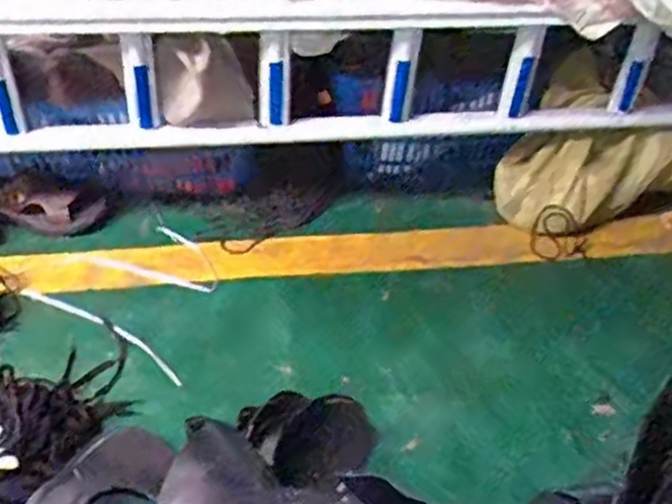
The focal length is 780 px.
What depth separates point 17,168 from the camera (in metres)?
1.464

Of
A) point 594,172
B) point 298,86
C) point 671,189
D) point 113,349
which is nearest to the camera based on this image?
point 113,349

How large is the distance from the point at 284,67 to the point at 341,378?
1.807 feet

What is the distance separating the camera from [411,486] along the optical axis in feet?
4.012

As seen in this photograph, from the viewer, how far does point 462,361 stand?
1.265 m

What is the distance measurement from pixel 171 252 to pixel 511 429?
68.4 centimetres

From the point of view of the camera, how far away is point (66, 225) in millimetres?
1498

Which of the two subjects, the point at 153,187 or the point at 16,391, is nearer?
the point at 16,391

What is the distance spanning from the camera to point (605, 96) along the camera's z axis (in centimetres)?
164.9

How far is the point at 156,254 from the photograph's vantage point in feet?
4.759

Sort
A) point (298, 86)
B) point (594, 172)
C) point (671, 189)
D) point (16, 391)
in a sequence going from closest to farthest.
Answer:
point (16, 391), point (298, 86), point (594, 172), point (671, 189)

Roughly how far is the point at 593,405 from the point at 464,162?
1.889 feet

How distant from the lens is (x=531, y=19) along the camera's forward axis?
1413 mm

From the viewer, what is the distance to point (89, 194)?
1.510 metres

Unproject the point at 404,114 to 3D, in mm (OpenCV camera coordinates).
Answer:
(134, -270, 1543)

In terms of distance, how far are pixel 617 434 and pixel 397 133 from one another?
0.712 m

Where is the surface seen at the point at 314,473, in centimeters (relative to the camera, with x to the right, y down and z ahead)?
(-2.8, 28.8, 101.7)

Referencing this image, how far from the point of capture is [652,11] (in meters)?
1.355

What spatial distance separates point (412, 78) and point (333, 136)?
0.667 feet

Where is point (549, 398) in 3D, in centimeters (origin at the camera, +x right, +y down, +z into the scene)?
(34.7, 23.8, 128.2)

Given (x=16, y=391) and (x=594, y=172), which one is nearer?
(x=16, y=391)

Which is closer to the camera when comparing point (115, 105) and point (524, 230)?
point (115, 105)

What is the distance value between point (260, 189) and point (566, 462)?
2.552ft
